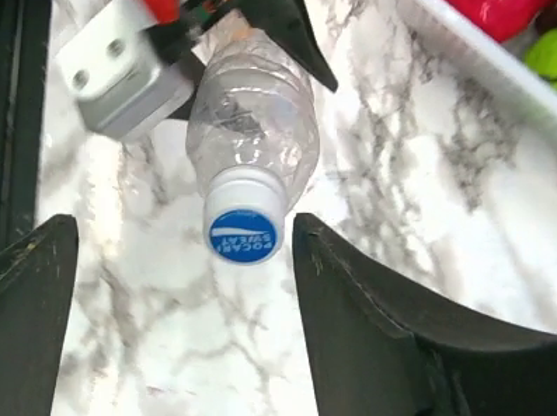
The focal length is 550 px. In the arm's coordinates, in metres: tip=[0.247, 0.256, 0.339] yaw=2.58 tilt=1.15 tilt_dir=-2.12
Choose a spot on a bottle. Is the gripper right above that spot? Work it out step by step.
Bottle: at (253, 142)
Spot straight below the gripper: (213, 286)
Error right in the image ≈ 0.023 m
Error up in the image ≈ 0.044 m
Image right, in the arm's axes = (cos(yaw), sin(yaw)) = (cos(2.58), sin(2.58)) = (-0.846, 0.533)
Image up, in the arm's axes = (-sin(yaw), cos(yaw)) = (-0.533, -0.846)
Move = error right × image right + error up × image up = 0.023 × (-0.846, 0.533) + 0.044 × (-0.533, -0.846) = (-0.043, -0.025) m
Goal = tip + move = (0.247, 0.256) + (-0.043, -0.025) = (0.204, 0.231) m
Distance to move = √((-0.043)² + (-0.025)²) = 0.050 m
Lined up (within 0.02 m)? 0.050 ≥ 0.02, so no
